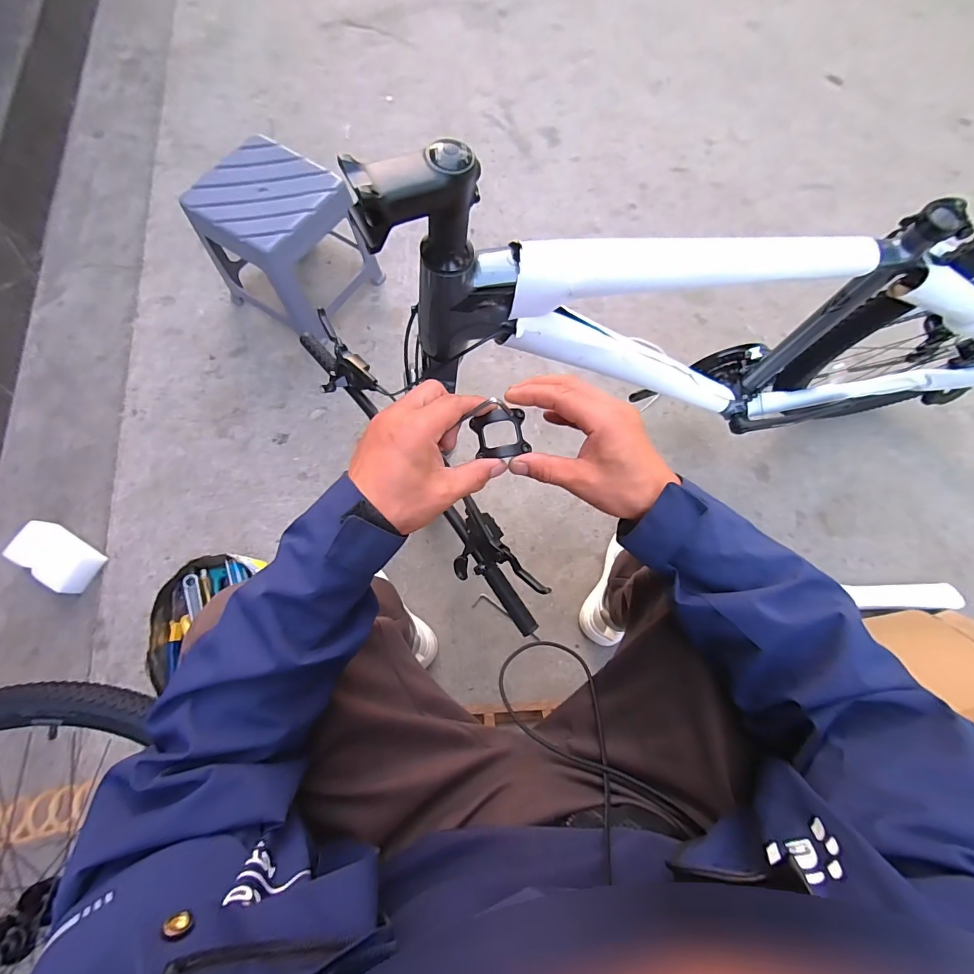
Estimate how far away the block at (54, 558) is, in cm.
87.2
